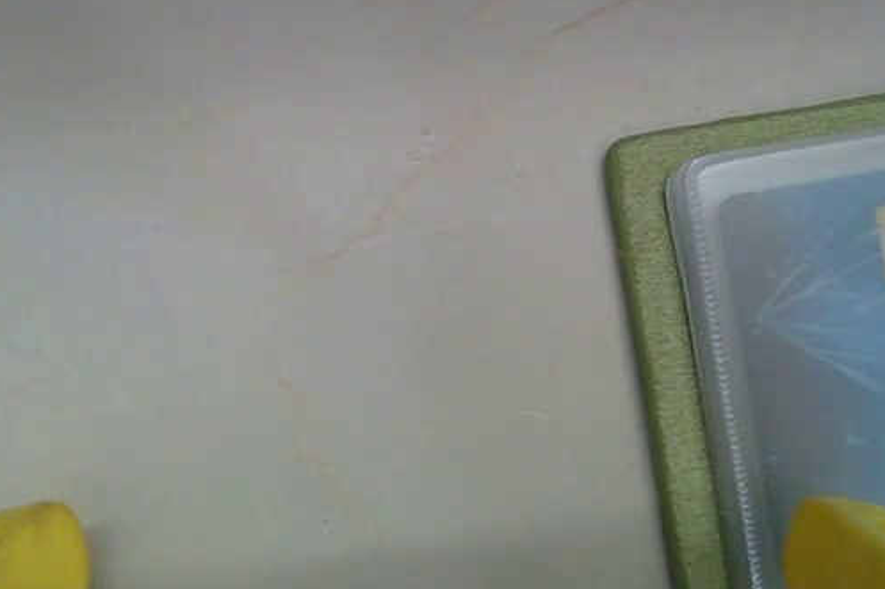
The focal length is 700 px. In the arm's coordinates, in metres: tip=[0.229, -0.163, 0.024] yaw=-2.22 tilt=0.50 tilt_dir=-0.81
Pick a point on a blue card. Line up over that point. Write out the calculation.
Blue card: pixel (848, 305)
Spot straight below the gripper: (427, 515)
Offset right in the picture ≈ 0.060 m
Offset up in the picture ≈ 0.030 m
Picture right, in the arm's axes = (cos(yaw), sin(yaw)) = (cos(-2.22), sin(-2.22)) = (-0.605, -0.797)
Picture up, in the arm's axes = (-sin(yaw), cos(yaw)) = (0.797, -0.605)
Move = offset right · picture right + offset up · picture up = 0.060 · (-0.605, -0.797) + 0.030 · (0.797, -0.605) = (-0.012, -0.066) m
New position = tip + move = (0.229, -0.163) + (-0.012, -0.066) = (0.217, -0.229) m
Distance to move = √((-0.012)² + (-0.066)²) = 0.067 m
Lined up already (within 0.02 m)? 0.067 ≥ 0.02, so no
